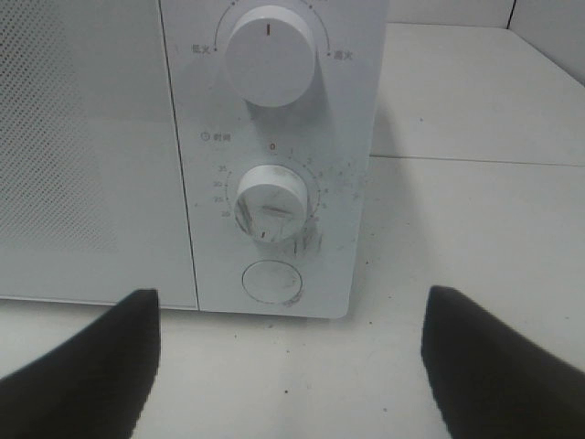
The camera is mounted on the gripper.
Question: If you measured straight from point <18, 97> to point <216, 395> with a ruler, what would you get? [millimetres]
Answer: 185 mm

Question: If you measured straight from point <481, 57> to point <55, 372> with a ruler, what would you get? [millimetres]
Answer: 899 mm

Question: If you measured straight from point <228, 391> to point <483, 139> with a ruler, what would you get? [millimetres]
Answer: 437 mm

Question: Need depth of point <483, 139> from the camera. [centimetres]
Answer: 55.4 cm

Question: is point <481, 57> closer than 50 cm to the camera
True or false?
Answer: False

